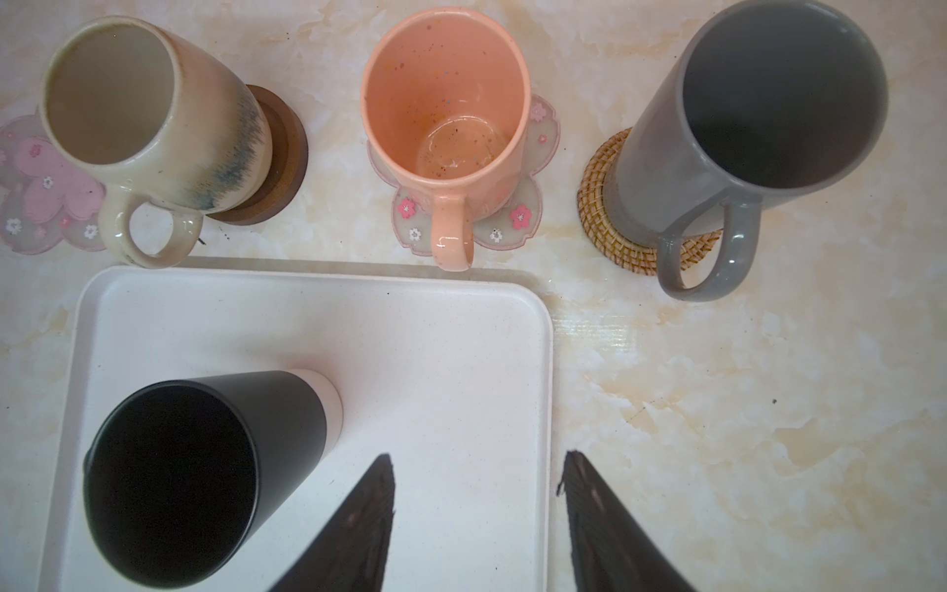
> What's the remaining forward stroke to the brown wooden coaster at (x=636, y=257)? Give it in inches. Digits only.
6.5
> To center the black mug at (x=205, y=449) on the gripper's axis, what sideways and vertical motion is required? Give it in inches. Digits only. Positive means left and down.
+6.6, +3.7
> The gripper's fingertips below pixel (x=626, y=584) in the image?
No.
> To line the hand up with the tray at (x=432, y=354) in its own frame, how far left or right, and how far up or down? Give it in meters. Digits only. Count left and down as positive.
+0.032, +0.071
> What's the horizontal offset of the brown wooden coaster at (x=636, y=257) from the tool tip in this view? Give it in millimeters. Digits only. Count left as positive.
-120
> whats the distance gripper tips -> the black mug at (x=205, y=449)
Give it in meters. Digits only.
0.209
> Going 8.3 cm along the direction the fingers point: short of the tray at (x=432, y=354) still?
Yes.
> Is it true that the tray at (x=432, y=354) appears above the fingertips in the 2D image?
Yes.
